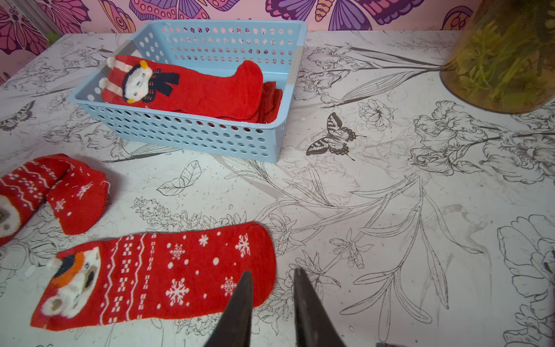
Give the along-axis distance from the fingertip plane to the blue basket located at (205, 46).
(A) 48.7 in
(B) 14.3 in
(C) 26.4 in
B

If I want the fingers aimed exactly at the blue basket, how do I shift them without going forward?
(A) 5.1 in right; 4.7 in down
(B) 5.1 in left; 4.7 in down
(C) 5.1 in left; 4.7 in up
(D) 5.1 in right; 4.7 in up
C

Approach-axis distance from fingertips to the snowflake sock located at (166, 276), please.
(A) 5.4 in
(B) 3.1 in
B

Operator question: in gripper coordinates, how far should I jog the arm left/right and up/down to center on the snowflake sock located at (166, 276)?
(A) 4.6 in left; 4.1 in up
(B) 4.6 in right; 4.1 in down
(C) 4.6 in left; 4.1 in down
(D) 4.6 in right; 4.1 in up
C

